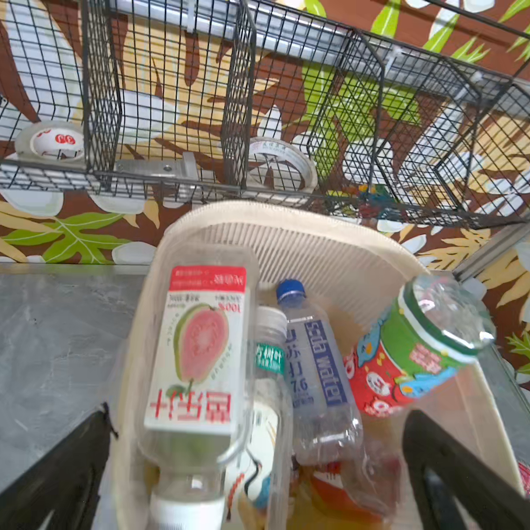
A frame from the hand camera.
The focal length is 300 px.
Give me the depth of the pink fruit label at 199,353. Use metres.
0.173 metres
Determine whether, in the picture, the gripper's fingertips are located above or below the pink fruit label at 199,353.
below
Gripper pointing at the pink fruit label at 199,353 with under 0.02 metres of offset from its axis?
no
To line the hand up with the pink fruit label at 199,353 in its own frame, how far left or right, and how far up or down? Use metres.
0.033 metres left, then 0.035 metres down
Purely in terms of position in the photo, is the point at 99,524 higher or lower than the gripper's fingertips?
lower
